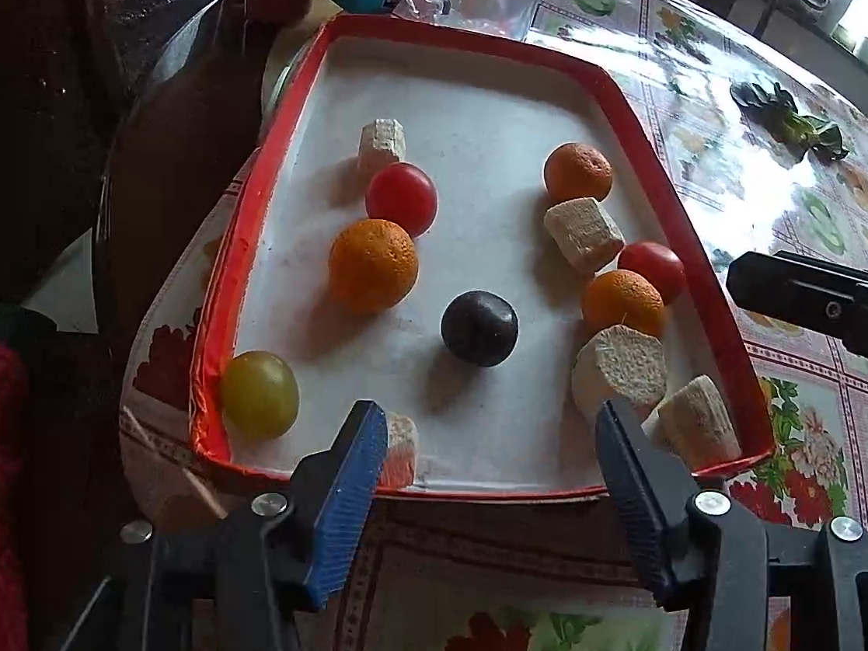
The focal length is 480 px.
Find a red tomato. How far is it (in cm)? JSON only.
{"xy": [399, 200], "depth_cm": 19.0}
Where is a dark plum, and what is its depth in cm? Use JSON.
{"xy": [479, 327], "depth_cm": 16.7}
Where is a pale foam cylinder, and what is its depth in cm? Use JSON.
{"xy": [382, 145], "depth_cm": 21.1}
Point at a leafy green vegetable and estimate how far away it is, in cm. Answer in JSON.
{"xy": [793, 117], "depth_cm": 44.1}
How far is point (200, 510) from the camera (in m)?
0.132
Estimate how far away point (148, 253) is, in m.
0.199
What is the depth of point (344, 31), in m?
0.286
